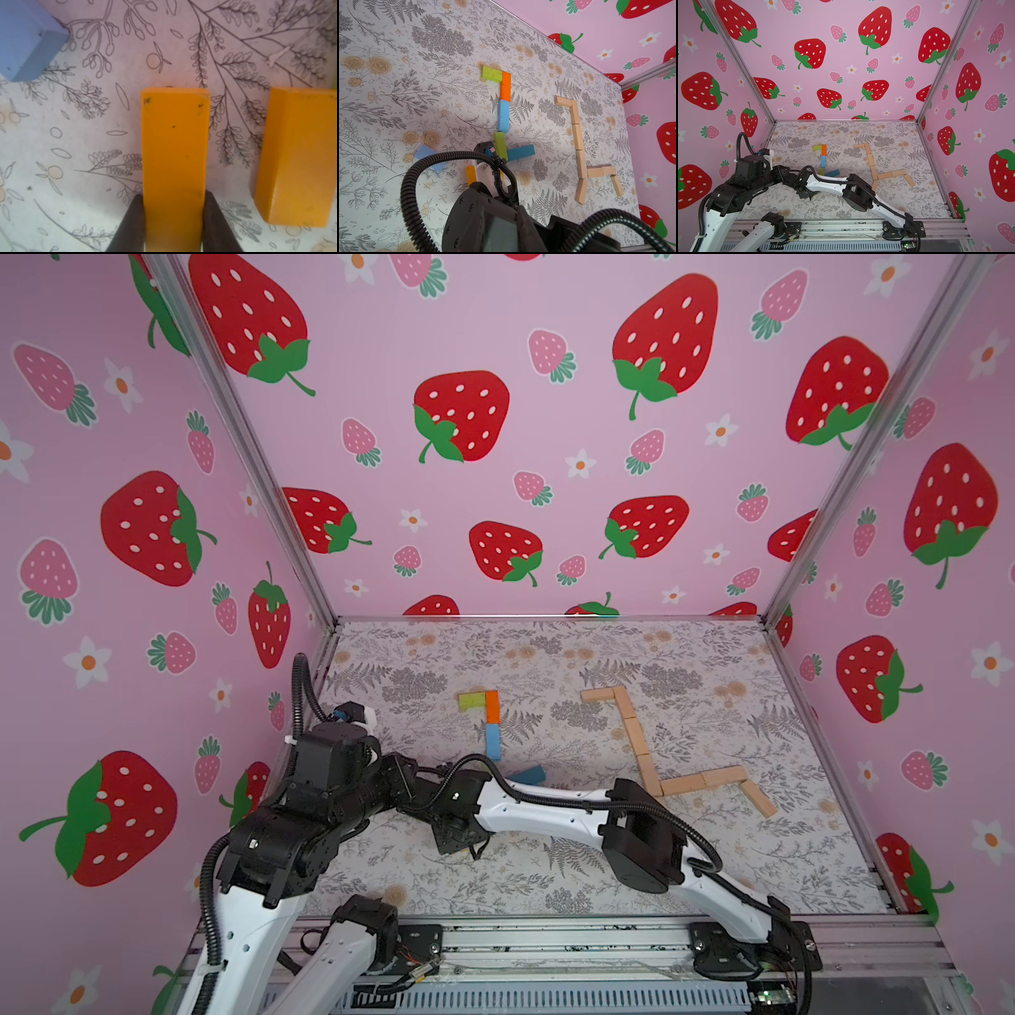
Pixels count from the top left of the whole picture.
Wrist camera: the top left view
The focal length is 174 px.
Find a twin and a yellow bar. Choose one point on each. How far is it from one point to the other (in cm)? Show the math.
Twin: pixel (302, 155), depth ≈ 7.4 cm
Yellow bar: pixel (174, 142), depth ≈ 7.5 cm
Offset in the image plane ≈ 5.5 cm
Depth offset = 7.5 − 7.4 = 0.1 cm
Distance = √(offset in the image plane² + depth offset²) = √(5.5² + 0.1²) = 5.5 cm
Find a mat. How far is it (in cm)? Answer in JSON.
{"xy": [116, 35], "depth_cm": 8.2}
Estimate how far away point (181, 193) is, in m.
0.080
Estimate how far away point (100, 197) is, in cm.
10.1
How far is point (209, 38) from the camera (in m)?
0.080
